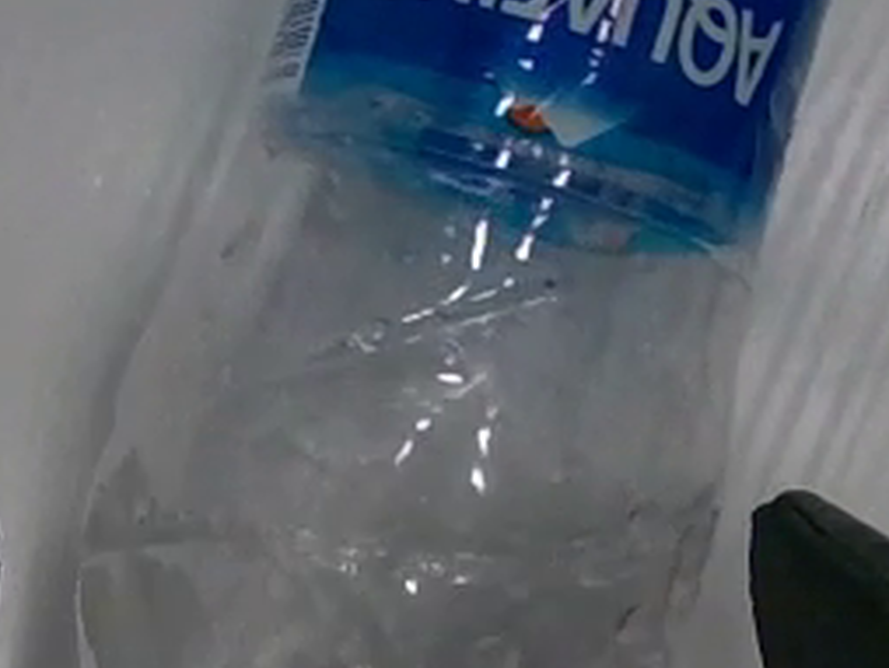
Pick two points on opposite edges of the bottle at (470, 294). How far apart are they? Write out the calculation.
Actual span: about 7.4 cm
Edge pixels: (194, 214), (732, 371)
Apparent span = sqrt((732 - 194)^2 + (371 - 214)^2) = 560 px
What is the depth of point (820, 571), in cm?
12.6
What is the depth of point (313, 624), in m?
0.15
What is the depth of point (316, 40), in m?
0.13
